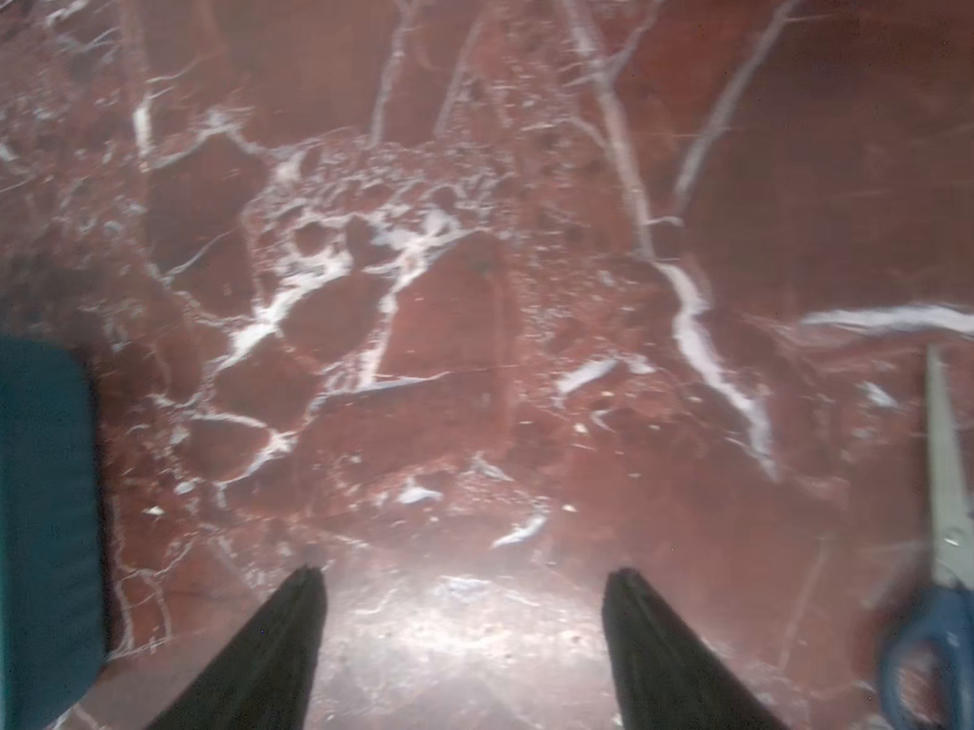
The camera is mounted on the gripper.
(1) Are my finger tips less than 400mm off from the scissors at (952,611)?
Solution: Yes
